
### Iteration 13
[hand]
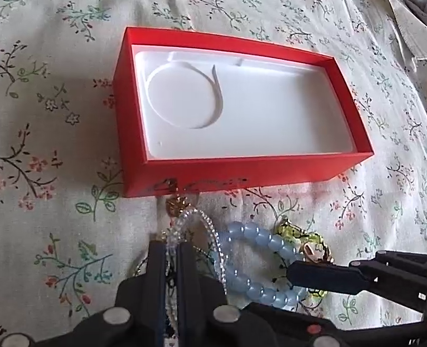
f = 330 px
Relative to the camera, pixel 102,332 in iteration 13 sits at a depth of 0.068 m.

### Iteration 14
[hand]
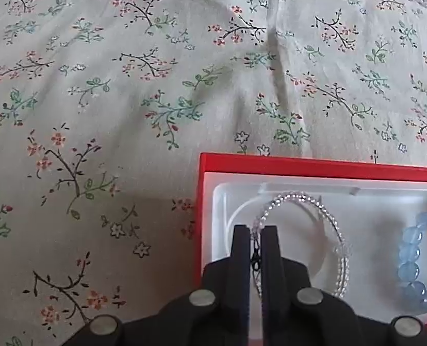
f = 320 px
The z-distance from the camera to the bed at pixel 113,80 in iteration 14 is 0.241 m.

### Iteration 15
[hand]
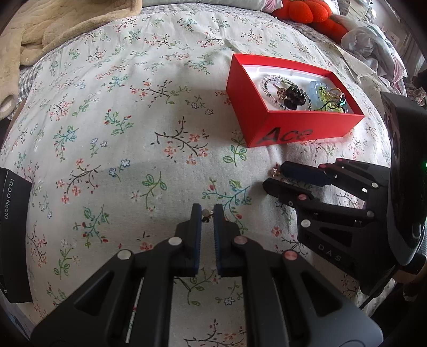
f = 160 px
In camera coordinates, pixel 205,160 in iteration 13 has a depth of 0.166 m.
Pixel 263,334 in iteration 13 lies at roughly 0.072 m from the camera.

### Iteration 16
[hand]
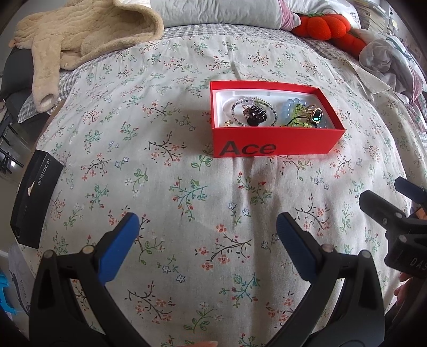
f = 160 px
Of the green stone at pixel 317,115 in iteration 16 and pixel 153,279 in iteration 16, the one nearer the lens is pixel 153,279 in iteration 16.
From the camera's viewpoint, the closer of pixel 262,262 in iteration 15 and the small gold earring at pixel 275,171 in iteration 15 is pixel 262,262 in iteration 15.
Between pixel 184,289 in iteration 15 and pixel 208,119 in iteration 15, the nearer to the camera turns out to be pixel 184,289 in iteration 15.
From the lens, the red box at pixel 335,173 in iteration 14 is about 0.159 m away.
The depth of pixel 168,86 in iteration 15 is 0.193 m.
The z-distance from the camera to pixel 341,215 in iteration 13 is 0.273 m.
